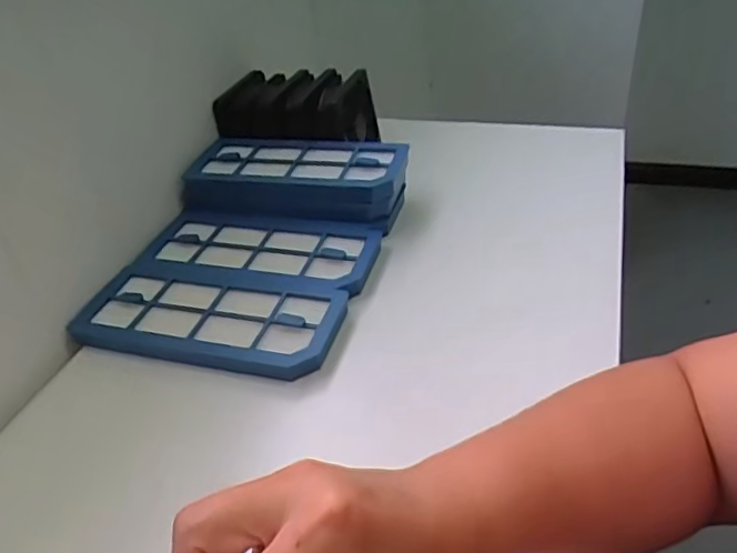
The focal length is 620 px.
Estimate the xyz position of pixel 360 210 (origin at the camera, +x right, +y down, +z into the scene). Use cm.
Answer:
(-0.8, -5.9, 55.3)

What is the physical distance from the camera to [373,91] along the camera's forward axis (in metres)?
0.638

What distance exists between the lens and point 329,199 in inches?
21.93

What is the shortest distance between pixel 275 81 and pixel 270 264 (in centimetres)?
26.3

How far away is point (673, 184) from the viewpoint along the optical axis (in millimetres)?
1762

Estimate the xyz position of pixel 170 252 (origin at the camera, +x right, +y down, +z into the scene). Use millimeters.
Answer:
(-185, -22, 576)

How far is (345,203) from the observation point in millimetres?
551

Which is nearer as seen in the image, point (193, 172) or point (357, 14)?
point (357, 14)

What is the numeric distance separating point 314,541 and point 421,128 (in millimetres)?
652

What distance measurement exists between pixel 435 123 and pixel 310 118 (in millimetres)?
206

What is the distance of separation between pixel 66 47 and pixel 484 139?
49.8 centimetres

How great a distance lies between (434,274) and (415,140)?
0.575 ft

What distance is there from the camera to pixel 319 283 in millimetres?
499

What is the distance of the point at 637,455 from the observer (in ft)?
0.955

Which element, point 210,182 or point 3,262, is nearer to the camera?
point 3,262

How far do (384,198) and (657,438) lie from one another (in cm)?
32.1

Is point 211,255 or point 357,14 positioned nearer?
point 357,14

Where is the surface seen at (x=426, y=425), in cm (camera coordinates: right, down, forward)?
(7.4, 19.1, 79.3)

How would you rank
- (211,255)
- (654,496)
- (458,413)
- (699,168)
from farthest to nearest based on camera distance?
(699,168) > (458,413) > (211,255) > (654,496)

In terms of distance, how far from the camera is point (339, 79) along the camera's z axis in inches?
26.40

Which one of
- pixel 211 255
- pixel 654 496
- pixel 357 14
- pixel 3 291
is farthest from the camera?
pixel 211 255

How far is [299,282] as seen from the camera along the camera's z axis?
0.502 m

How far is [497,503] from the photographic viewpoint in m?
0.255
